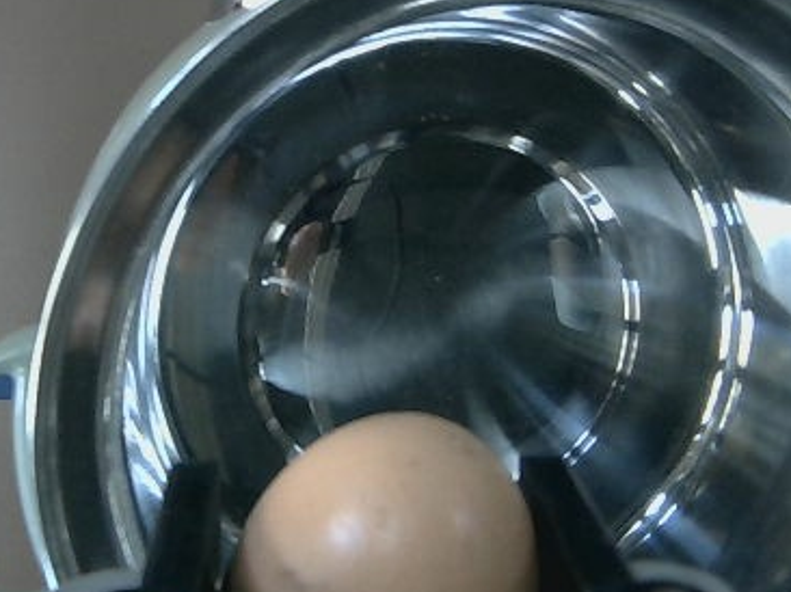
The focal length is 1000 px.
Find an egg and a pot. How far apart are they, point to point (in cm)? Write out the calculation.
Egg: pixel (385, 558), depth ≈ 13.2 cm
Pot: pixel (539, 173), depth ≈ 33.2 cm
Difference across the image ≈ 8.4 cm
Depth difference = 33.2 - 13.2 = 20.0 cm
Total distance = √(difference across the image² + depth difference²) = √(8.4² + 20.0²) = 21.7 cm
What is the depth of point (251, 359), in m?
0.323
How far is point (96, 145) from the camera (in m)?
0.356
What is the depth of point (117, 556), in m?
0.236
